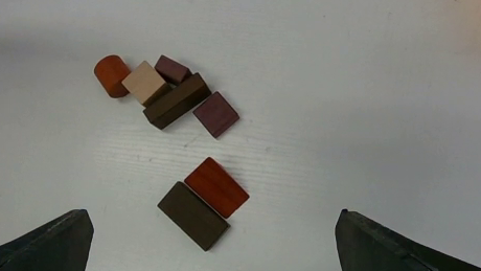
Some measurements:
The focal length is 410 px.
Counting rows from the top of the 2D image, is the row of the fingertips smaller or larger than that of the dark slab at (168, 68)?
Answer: Larger.
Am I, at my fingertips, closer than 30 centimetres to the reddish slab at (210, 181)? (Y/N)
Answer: Y.
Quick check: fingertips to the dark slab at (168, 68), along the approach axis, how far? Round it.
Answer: 21 centimetres.
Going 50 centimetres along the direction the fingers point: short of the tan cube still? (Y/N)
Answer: N.
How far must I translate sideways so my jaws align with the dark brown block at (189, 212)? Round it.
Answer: 2 centimetres left.
